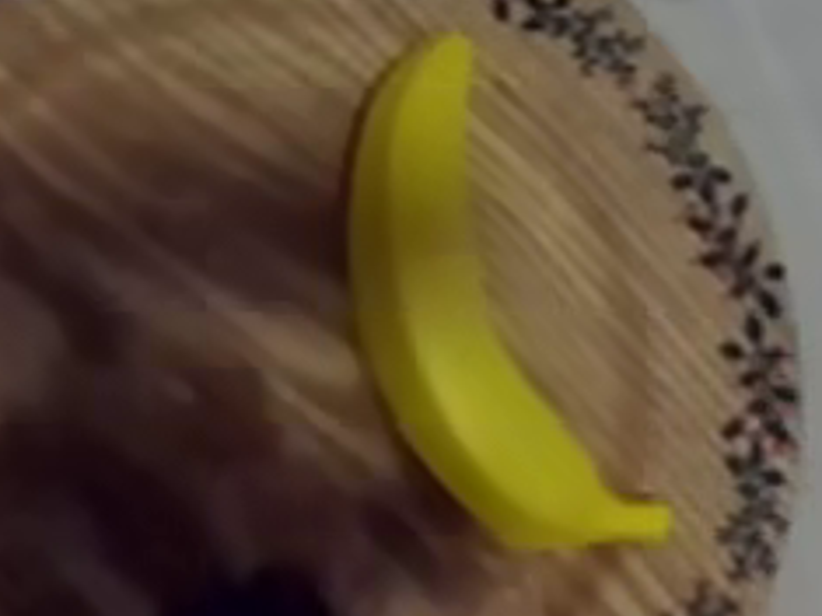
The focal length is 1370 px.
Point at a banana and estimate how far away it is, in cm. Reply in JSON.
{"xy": [442, 323], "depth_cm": 33.3}
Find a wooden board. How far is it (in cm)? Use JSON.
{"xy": [36, 96], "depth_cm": 35.5}
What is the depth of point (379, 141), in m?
0.347
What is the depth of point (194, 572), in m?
0.343
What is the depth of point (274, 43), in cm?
37.0
